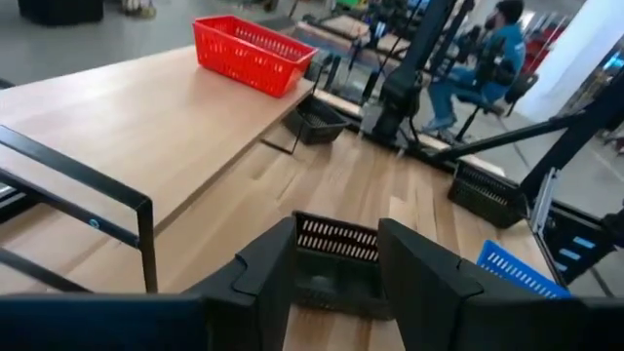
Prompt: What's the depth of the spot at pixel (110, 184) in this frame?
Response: It's about 17.8 cm away.

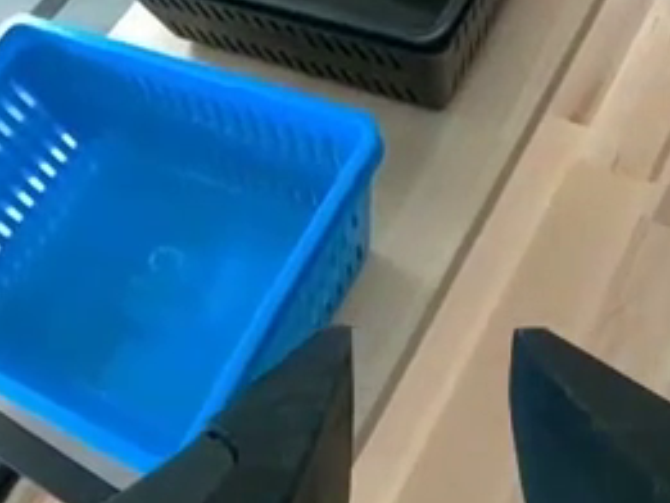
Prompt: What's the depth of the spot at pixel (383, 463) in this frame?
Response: It's about 40.7 cm away.

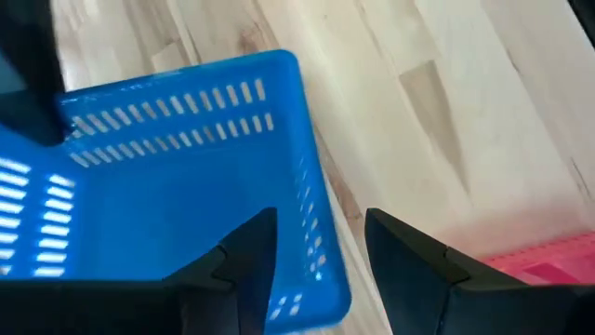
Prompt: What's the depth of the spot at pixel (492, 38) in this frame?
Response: It's about 24.8 cm away.

